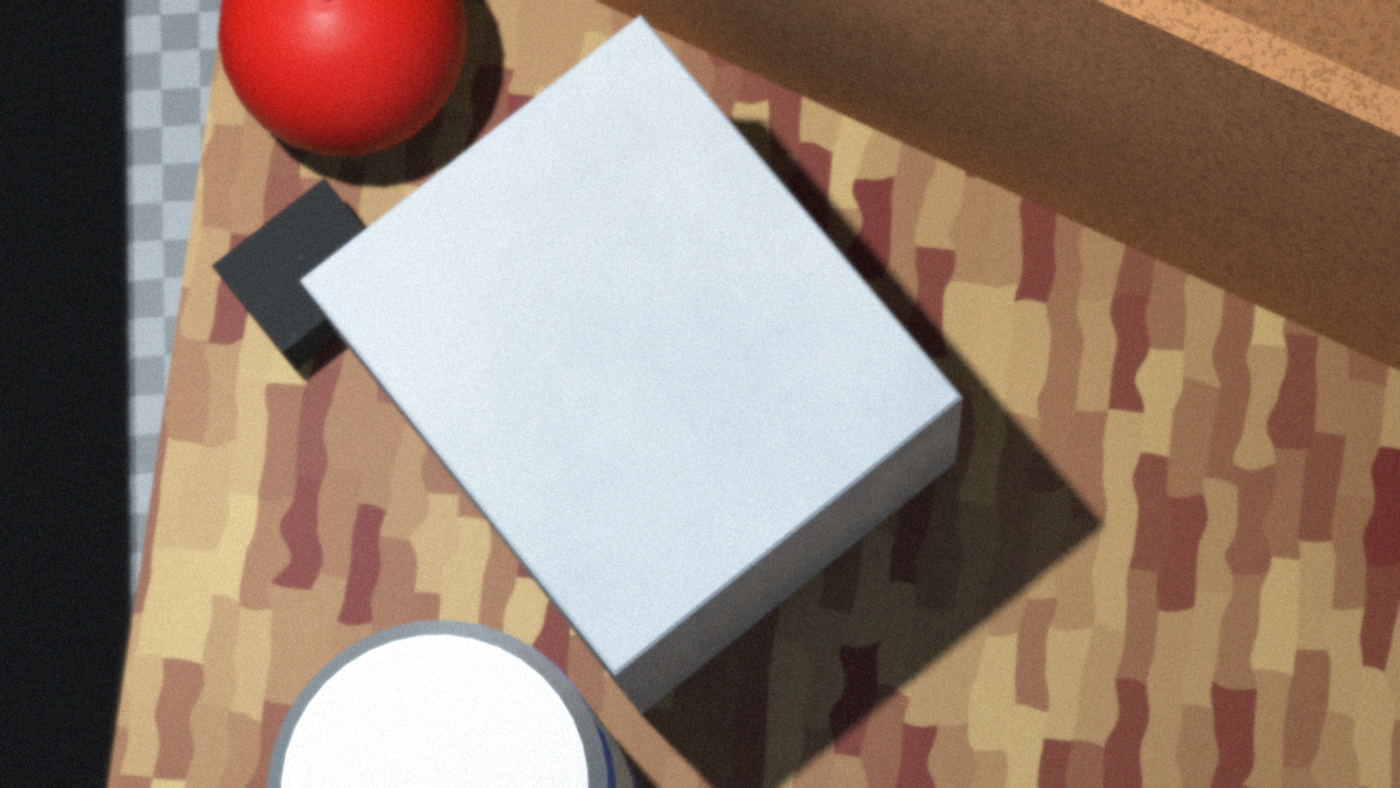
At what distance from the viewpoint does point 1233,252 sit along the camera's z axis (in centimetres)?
81.0

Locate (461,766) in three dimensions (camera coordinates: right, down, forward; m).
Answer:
(-0.051, 0.080, 0.721)

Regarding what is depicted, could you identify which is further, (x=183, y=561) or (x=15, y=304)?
(x=15, y=304)

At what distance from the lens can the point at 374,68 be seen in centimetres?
81.6

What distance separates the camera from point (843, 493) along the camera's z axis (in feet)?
2.490

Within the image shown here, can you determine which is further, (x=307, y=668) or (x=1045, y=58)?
(x=307, y=668)

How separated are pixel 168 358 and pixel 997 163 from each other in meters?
0.216

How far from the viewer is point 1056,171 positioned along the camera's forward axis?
2.680ft

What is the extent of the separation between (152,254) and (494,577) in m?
0.123

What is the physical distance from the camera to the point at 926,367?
76.2 centimetres

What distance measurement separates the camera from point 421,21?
0.820m

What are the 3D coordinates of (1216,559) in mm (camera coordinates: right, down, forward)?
(128, 41, 832)

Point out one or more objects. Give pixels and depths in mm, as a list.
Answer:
- box [642, 362]: 766 mm

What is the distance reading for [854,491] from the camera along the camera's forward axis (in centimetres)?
76.7

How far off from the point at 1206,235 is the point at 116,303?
880 mm

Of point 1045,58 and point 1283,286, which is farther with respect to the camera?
point 1283,286

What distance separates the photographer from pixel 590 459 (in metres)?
0.762

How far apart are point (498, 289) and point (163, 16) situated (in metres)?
0.160
